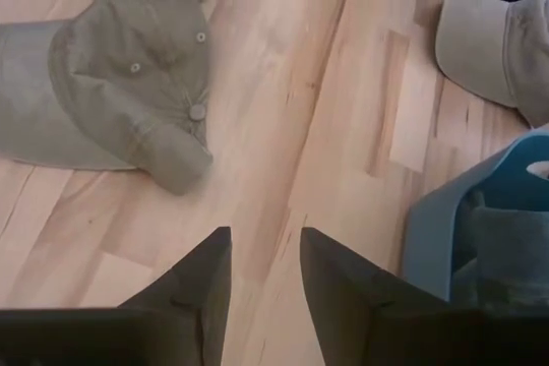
From the gripper, is the blue bin at (515, 189) toward the right or left edge of the image?
right
Which horizontal direction in the frame leads the beige hat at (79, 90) to the blue bin at (515, 189)?
right
Which way in the image should the gripper move, vertically, to back off from the beige hat? Reply with up or down.
down
